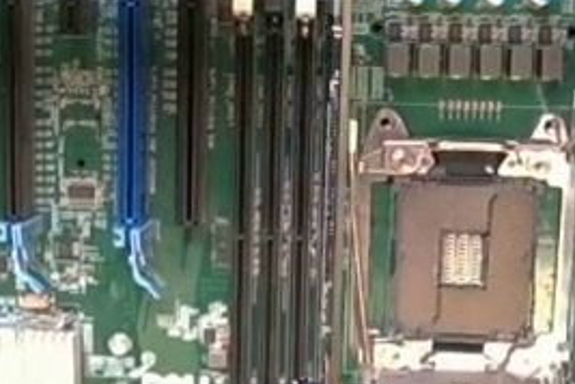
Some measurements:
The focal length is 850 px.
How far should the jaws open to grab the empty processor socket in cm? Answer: 4.7 cm
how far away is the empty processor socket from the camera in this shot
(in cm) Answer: 29.6 cm
